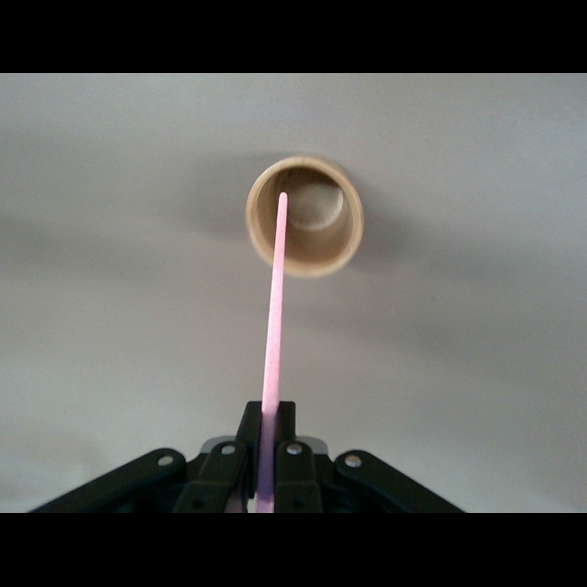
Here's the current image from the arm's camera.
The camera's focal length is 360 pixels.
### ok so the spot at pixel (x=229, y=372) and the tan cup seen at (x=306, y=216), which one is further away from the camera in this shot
the spot at pixel (x=229, y=372)

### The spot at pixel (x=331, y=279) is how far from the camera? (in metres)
0.394 m

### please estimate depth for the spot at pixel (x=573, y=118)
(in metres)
0.317 m

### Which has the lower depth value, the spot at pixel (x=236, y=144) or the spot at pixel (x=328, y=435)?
the spot at pixel (x=236, y=144)

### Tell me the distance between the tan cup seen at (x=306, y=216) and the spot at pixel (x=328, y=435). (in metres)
0.304 m

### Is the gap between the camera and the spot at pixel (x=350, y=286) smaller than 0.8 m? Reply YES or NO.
YES

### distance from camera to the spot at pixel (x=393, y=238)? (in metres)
0.371 m

